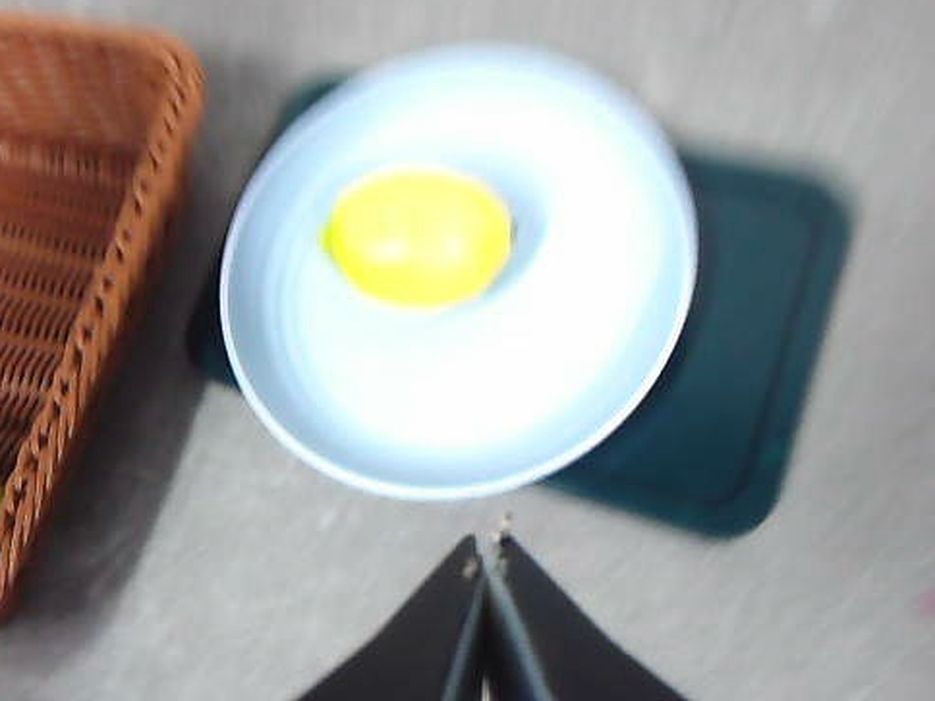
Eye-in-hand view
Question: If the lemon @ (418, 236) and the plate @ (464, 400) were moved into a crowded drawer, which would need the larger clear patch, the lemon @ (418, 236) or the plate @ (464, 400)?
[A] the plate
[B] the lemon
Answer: [A]

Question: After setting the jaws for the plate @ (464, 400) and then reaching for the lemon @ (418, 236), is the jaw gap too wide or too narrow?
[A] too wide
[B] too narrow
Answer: [A]

